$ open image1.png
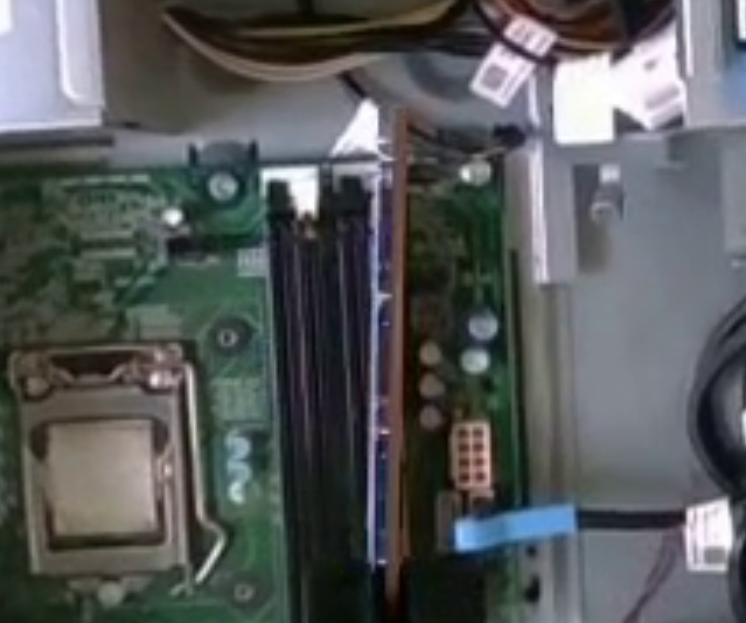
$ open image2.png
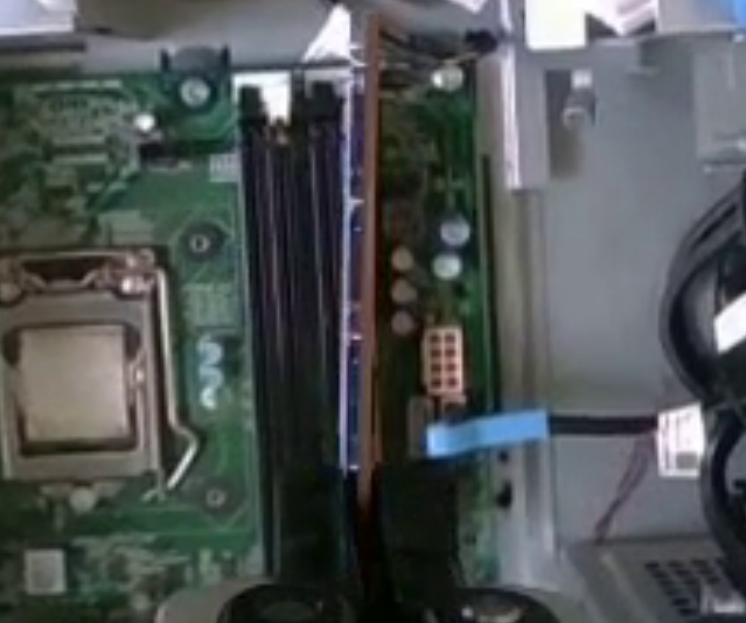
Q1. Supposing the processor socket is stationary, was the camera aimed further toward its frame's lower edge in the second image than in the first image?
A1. yes

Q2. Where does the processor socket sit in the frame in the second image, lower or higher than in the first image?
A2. higher

